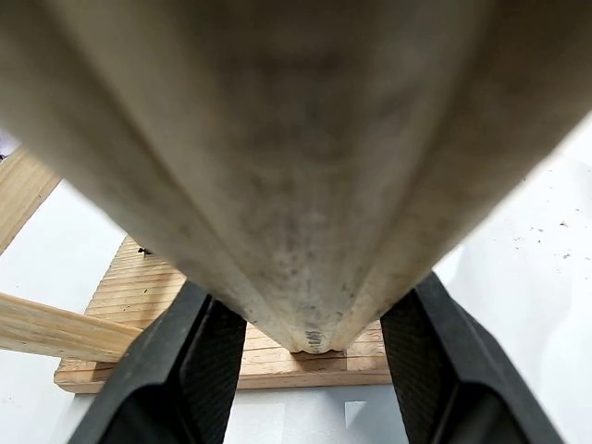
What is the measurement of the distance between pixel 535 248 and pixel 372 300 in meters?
0.204

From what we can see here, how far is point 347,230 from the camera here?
0.044 metres

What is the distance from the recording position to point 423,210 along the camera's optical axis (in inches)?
1.65

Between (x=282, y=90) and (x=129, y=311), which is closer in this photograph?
(x=282, y=90)

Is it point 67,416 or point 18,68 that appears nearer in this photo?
point 18,68

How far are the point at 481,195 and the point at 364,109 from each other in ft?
0.071

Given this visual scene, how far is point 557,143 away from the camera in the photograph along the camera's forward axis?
0.111 feet

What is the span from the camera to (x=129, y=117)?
0.031 m

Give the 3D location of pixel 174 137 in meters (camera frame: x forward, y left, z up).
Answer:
(0.032, 0.015, 0.012)

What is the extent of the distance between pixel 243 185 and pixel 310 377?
0.144 meters

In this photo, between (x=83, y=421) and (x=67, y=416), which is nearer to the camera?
(x=83, y=421)

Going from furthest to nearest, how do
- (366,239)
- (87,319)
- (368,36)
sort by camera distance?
(87,319) → (366,239) → (368,36)

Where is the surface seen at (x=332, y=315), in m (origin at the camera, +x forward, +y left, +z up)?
(0.073, -0.008, -0.020)

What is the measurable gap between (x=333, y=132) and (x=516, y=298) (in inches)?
8.36

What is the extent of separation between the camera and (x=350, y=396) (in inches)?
6.24

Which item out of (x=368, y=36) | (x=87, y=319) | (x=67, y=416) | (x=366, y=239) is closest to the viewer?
(x=368, y=36)

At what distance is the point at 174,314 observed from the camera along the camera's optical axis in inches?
2.50

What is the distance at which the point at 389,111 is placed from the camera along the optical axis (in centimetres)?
3.0

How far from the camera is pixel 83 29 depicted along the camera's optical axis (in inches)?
0.99

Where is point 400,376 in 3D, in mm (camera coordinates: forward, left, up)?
(75, -26, -37)

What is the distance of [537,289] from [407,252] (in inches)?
7.69

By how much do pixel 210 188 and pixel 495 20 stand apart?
0.035 m

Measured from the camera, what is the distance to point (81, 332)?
13.6cm
